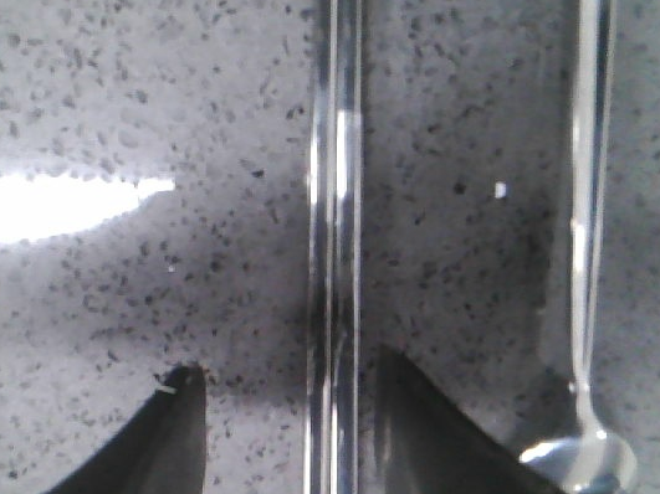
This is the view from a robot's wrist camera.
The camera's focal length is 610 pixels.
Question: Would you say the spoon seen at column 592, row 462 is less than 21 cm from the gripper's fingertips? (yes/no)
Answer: yes

